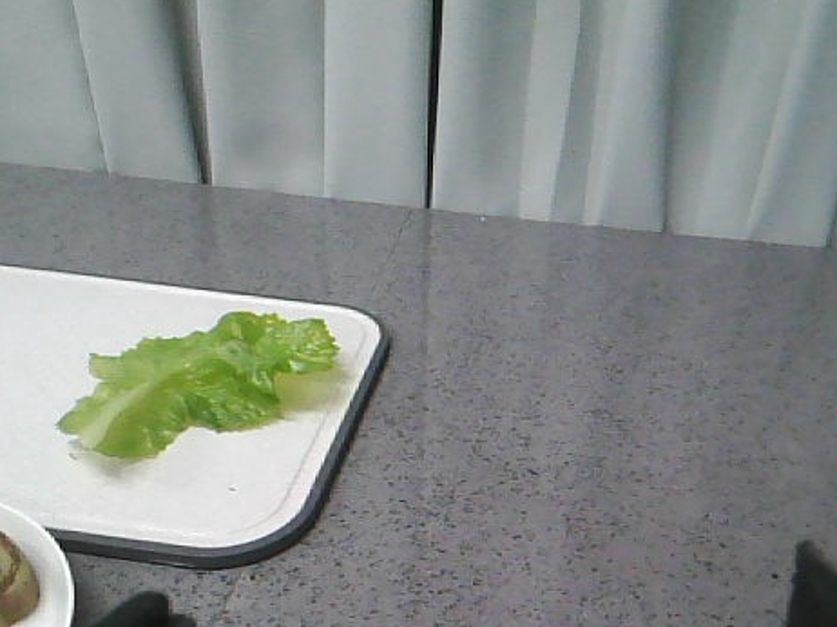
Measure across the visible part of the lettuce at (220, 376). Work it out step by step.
Real size ≈ 14.8 cm
Edges: (58, 425), (334, 342)
Size in the image = √((334 − 58)² + (425 − 342)²) = 288 px
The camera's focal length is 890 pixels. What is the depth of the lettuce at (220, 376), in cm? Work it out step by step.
Depth = focal length × real size / size in the image = 890 × 14.8 / 288 = 45.7 cm
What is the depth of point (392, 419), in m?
0.497
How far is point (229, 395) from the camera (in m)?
0.477
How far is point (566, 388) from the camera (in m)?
0.535
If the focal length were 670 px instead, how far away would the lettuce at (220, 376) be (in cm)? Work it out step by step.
Depth = focal length × real size / size in the image = 670 × 14.8 / 288 = 34.4 cm
